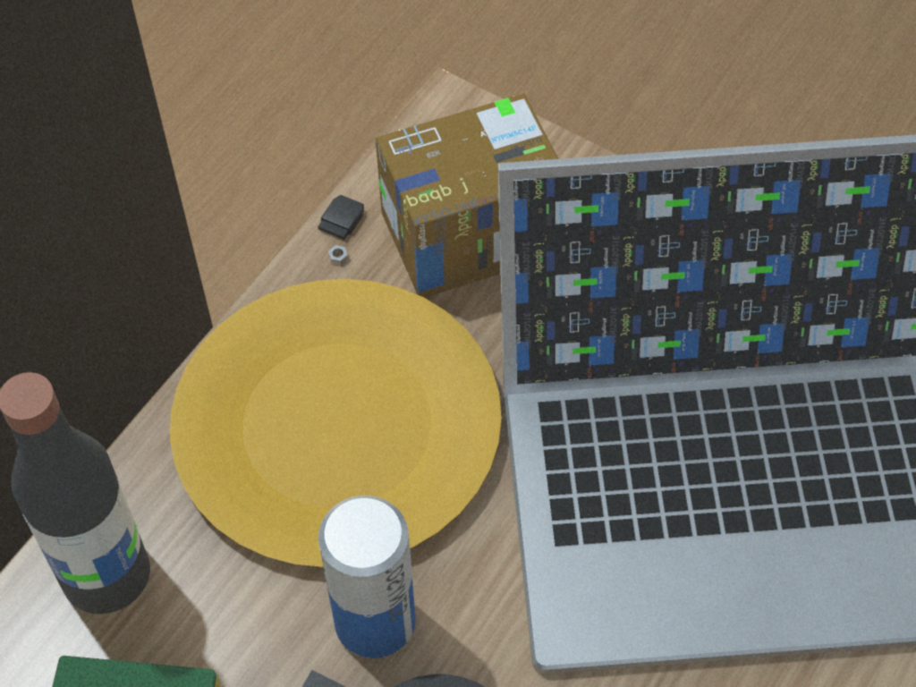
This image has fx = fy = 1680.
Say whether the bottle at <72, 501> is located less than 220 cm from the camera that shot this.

yes

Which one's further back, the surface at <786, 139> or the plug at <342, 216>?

That would be the surface at <786, 139>.

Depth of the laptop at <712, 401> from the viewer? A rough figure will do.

Maybe 117 cm.

